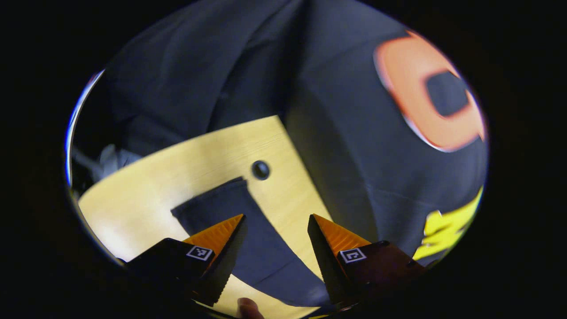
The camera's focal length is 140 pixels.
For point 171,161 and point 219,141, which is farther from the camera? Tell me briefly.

Point 219,141, I'd say.

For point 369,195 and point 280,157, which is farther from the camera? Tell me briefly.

Point 280,157, I'd say.

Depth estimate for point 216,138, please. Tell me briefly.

0.345 metres from the camera.

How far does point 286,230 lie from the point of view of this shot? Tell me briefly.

The depth is 0.380 metres.

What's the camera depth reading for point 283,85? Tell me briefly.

Maybe 0.350 metres.

